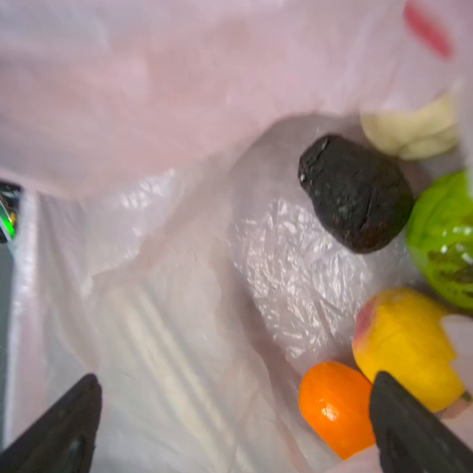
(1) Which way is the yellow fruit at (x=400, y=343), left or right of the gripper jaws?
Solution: right
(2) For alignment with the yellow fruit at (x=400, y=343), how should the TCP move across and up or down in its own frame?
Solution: 0.090 m right, 0.046 m down
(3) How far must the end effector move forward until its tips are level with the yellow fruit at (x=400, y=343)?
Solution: 0.059 m
